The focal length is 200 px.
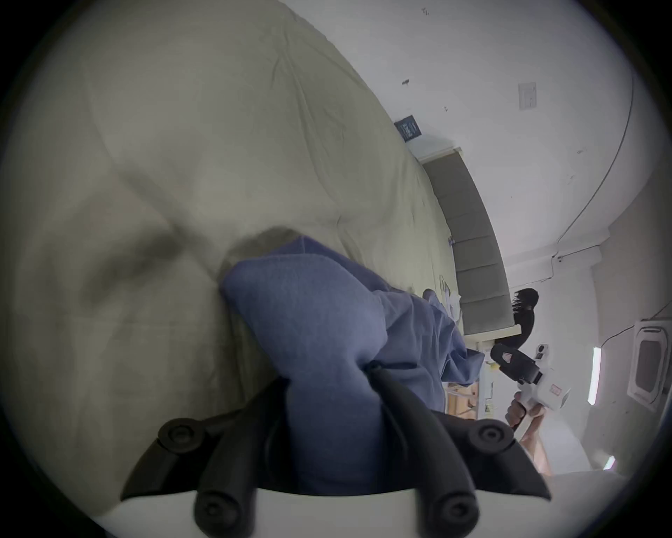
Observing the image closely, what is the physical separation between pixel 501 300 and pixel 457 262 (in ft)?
1.04

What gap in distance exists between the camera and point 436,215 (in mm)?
806

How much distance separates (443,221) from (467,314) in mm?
508

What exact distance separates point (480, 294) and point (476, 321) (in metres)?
0.14

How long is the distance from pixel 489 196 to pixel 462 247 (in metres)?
0.70

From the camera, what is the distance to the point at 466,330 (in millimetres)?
844

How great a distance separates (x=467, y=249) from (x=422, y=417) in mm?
1119

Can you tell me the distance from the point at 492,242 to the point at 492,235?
0.129 ft

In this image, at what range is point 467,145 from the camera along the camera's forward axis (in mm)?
1048

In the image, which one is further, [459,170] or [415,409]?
[459,170]

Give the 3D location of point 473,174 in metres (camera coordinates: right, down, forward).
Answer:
(1.154, -0.805, 1.294)

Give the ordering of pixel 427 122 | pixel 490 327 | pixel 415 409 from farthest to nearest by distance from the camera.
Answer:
pixel 427 122, pixel 490 327, pixel 415 409

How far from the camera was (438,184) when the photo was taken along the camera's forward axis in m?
1.07

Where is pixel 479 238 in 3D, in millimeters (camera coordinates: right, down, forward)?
(777, -169, 893)

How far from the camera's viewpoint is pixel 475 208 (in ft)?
3.00

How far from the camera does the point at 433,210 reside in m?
0.76

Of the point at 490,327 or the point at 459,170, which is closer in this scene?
the point at 490,327

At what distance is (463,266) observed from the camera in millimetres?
926

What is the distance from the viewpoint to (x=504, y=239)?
1089 millimetres

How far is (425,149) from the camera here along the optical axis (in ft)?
3.73

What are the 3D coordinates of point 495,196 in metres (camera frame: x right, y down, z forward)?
(1.236, -0.570, 1.152)

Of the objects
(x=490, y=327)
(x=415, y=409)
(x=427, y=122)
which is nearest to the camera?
(x=415, y=409)
